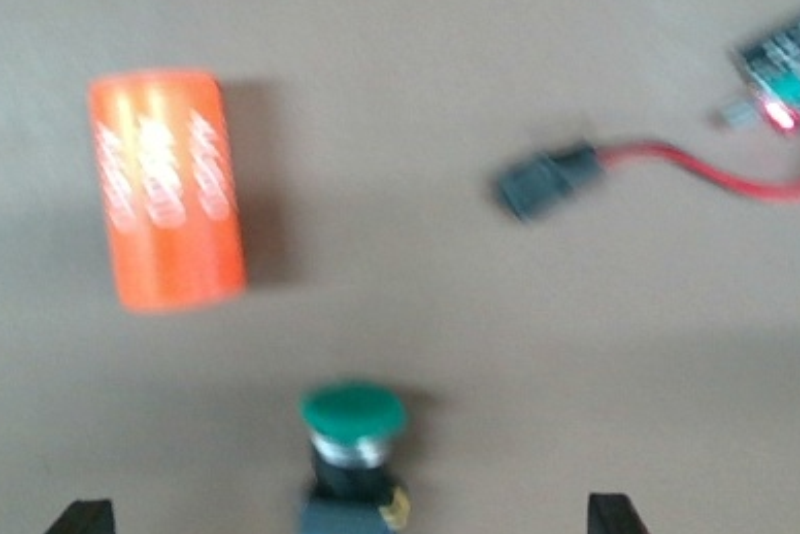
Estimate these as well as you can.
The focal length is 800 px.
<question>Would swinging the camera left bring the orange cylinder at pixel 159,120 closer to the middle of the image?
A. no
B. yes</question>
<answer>B.</answer>
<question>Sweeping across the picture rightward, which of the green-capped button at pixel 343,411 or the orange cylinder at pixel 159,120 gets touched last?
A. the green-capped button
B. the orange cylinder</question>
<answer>A.</answer>
